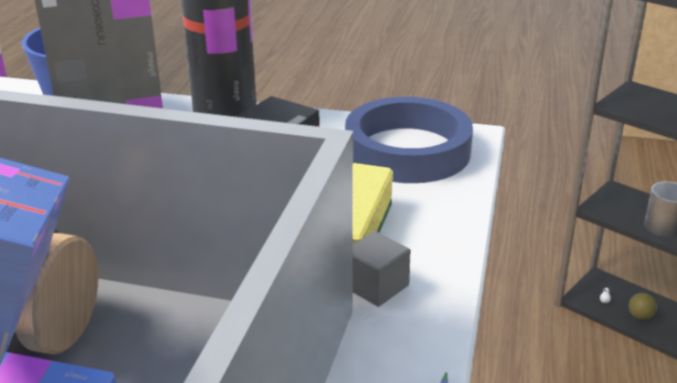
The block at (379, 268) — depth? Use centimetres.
48.9 cm
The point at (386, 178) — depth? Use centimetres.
57.4 cm
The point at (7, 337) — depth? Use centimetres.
26.0 cm
